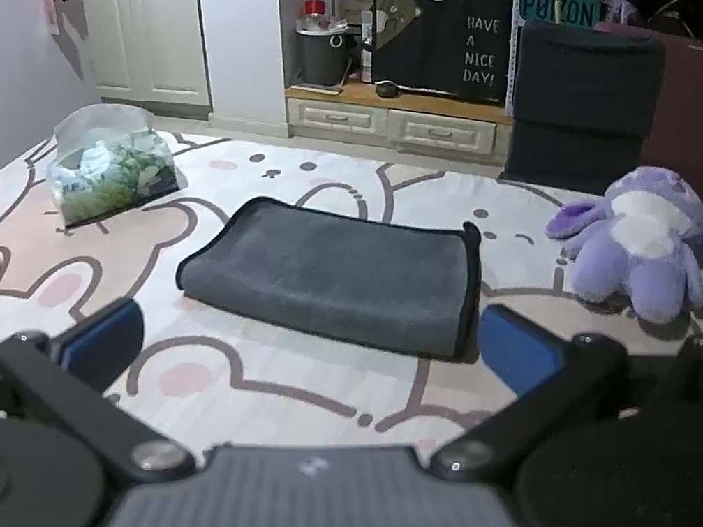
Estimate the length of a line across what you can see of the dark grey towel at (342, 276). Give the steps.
Actual span ≈ 31.4 cm
Edge pixels: (188, 257), (478, 294)
Span in the image = √((478 − 188)² + (294 − 257)²) = 292 px
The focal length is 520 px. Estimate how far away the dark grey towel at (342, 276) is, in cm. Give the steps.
Depth = focal length × actual span ÷ span in the image = 520 × 31.4 ÷ 292 = 55.9 cm
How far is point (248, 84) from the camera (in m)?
2.584
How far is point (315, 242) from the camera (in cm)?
61.1
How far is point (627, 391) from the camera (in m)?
0.077
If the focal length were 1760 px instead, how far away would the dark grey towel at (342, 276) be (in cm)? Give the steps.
Depth = focal length × actual span ÷ span in the image = 1760 × 31.4 ÷ 292 = 189.3 cm
